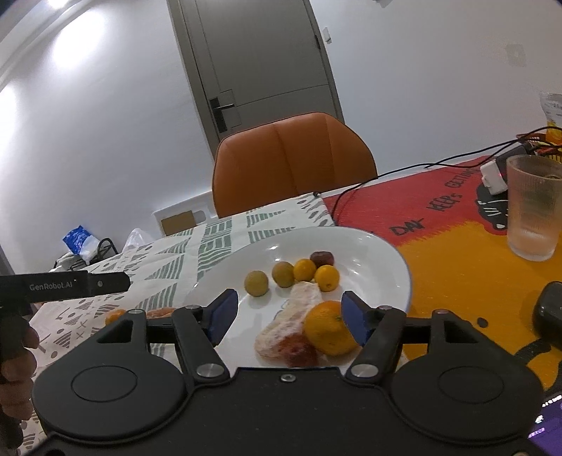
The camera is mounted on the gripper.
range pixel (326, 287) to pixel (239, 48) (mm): 1662
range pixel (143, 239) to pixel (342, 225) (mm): 1567
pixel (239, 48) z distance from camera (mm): 1358
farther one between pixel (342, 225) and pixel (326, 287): pixel (342, 225)
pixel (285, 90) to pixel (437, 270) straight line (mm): 1560
